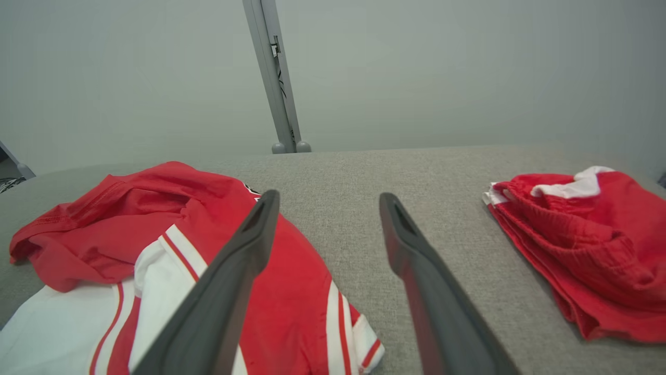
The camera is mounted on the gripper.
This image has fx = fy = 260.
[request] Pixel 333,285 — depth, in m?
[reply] approx. 0.180 meters
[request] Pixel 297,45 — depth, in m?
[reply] approx. 0.554 meters
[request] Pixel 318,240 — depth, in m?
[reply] approx. 0.241 meters
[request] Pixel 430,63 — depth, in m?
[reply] approx. 0.544 meters
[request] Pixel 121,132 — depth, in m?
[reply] approx. 0.740 meters
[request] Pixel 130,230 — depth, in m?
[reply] approx. 0.222 meters
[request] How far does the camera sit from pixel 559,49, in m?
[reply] approx. 0.495 meters
